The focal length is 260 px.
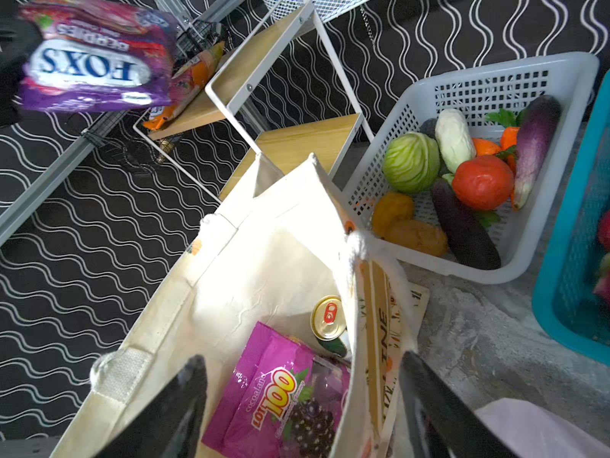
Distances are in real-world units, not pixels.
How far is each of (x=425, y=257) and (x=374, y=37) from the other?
0.413m

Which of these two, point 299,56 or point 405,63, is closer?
point 405,63

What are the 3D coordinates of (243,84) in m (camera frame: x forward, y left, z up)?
(0.280, 0.069, 0.151)

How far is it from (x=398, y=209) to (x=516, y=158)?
172 millimetres

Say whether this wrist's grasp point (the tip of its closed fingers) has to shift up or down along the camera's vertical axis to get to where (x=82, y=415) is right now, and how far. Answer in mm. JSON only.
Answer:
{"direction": "down", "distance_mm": 93}

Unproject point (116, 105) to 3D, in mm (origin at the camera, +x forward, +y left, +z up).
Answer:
(251, 187, 115)

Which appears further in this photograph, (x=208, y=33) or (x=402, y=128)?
(x=208, y=33)

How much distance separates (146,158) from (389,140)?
577mm

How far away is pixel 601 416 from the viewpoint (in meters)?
0.249

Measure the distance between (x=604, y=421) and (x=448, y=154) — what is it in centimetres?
34.0

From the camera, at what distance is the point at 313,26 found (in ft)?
1.182

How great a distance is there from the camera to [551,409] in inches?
10.52

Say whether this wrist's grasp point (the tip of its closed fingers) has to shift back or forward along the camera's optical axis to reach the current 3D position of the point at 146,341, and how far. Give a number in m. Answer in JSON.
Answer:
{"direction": "forward", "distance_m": 0.147}

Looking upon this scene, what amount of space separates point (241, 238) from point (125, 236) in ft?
1.654

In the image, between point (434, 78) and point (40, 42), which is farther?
point (434, 78)

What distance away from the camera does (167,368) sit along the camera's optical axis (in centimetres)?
24.5

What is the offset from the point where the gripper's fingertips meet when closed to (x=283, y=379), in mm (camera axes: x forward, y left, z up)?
(202, 23, -113)

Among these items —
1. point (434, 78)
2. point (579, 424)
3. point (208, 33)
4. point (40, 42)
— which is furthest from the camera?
point (208, 33)

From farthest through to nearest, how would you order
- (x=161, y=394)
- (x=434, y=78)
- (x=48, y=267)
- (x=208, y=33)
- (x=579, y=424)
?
(x=208, y=33) → (x=48, y=267) → (x=434, y=78) → (x=579, y=424) → (x=161, y=394)

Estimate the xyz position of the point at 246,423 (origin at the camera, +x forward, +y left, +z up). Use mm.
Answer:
(290, 65, -203)

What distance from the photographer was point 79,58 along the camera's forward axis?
0.225 m

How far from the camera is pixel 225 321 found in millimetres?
300

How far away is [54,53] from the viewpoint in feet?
0.717

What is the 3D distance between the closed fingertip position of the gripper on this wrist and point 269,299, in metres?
0.233

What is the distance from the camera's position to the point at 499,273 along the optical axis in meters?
0.260

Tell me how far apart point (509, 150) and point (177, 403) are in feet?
1.625

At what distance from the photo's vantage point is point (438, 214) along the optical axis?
40.6 cm
